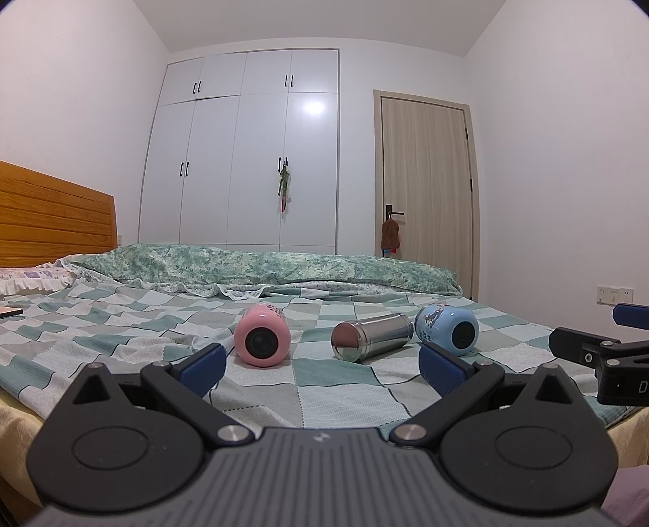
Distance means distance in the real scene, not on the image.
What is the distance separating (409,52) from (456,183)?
1.383 meters

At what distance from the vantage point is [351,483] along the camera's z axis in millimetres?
46

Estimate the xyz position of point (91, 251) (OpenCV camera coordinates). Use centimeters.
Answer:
(-150.2, -12.5, 153.0)

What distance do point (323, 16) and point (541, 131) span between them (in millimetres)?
2005

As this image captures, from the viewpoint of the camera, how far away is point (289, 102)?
2268mm

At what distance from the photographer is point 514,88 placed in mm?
1613

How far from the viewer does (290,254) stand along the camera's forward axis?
49.06 inches

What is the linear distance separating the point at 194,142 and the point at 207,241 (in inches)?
34.68

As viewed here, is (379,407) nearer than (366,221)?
Yes

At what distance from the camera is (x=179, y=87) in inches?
88.14

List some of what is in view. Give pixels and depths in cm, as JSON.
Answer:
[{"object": "blue cup", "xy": [448, 329], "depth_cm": 44.3}, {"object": "pink cup", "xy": [263, 341], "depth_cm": 39.9}, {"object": "steel cup", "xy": [371, 335], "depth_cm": 44.0}, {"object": "checked bed", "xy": [122, 324], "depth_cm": 53.8}]

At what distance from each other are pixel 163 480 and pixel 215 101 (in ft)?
9.337

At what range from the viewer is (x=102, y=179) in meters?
1.687

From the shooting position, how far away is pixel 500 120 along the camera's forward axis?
1899 mm

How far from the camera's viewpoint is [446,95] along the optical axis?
229.2cm

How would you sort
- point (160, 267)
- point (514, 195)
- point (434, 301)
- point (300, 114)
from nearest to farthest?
point (434, 301), point (160, 267), point (514, 195), point (300, 114)

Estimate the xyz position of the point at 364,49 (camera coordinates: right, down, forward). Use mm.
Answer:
(377, -2074, 2266)

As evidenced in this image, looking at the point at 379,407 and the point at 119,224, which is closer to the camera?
the point at 379,407
